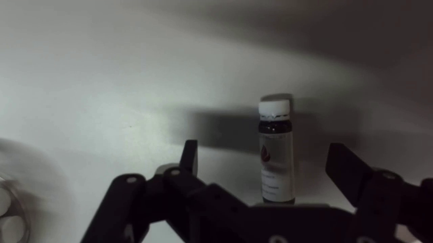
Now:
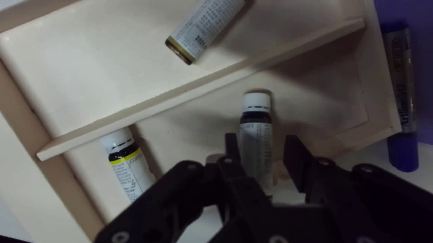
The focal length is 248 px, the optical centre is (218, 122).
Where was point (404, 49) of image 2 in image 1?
out of view
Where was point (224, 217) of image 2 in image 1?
on the gripper
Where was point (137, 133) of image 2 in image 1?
out of view
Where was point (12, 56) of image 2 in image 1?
out of view
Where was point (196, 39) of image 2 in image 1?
out of view
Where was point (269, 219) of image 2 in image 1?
on the gripper
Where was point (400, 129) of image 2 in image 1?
out of view
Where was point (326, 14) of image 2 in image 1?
out of view
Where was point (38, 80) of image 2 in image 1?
out of view
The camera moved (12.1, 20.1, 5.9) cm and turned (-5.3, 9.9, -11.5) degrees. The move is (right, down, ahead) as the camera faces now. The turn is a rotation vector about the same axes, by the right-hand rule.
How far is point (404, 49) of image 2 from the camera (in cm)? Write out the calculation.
Match in image 1: out of view, so can't triangulate
Depth by eye ≈ 18.0 cm
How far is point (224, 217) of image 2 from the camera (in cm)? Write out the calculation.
Match in image 1: it moves with the camera, so can't triangulate
Depth by eye ≈ 11.4 cm
